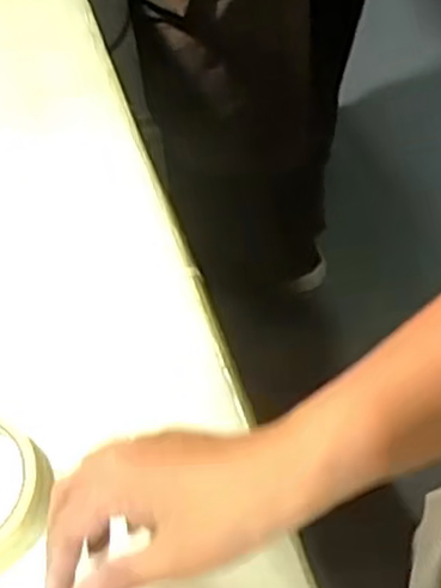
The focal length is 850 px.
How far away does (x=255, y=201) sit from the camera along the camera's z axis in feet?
3.706

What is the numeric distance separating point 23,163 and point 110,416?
227 millimetres

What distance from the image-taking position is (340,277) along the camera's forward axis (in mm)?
1397

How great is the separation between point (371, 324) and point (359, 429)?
1.065 m

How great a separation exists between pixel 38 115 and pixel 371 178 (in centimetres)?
91.4

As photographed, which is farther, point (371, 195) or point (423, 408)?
point (371, 195)

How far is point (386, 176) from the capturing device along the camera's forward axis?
1479 millimetres

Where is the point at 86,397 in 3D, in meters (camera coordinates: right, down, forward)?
(-0.115, 0.089, 0.728)

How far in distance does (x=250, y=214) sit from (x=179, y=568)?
2.723 feet

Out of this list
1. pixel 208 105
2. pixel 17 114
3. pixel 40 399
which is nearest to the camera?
pixel 17 114

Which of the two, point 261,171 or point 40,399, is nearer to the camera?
point 40,399

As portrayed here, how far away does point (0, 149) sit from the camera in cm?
65.3

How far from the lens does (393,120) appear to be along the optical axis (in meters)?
1.530

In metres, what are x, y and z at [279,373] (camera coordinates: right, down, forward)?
(0.094, 0.128, 1.373)

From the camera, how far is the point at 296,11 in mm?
834

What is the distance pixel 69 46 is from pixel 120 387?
0.286 metres

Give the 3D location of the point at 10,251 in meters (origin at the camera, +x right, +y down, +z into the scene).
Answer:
(-0.173, -0.035, 0.694)

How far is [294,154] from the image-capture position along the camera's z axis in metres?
1.020

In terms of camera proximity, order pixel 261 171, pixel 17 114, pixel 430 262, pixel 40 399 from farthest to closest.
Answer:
pixel 430 262 → pixel 261 171 → pixel 40 399 → pixel 17 114

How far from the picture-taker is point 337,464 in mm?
347

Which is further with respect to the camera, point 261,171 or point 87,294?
point 261,171

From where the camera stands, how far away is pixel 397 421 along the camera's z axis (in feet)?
1.133

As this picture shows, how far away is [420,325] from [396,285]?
1.055 m
